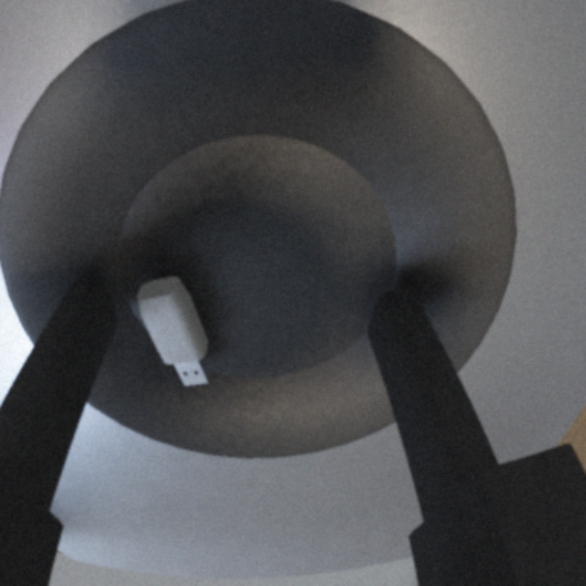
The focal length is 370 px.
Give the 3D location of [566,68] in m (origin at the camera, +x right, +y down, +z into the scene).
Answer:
(0.091, -0.067, 0.079)

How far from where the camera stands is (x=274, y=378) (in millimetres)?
129

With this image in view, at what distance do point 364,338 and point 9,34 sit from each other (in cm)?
14.4

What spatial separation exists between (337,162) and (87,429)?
0.16m

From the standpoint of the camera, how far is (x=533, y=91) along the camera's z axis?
0.08 meters

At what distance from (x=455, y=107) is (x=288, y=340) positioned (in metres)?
0.08

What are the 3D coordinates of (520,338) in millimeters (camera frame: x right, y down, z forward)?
(101, 22, 141)

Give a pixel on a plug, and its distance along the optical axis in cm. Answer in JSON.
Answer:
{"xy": [175, 328], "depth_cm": 9.8}

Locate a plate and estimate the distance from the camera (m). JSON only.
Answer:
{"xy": [259, 211], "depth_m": 0.094}

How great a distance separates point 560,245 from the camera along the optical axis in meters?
0.12

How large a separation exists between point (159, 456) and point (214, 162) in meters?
0.15

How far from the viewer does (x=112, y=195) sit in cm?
8.3

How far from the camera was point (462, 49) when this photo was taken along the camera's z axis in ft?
0.25

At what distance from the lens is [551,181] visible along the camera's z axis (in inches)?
3.96

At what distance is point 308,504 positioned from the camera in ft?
0.68

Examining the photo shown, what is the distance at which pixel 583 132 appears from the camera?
0.09 metres
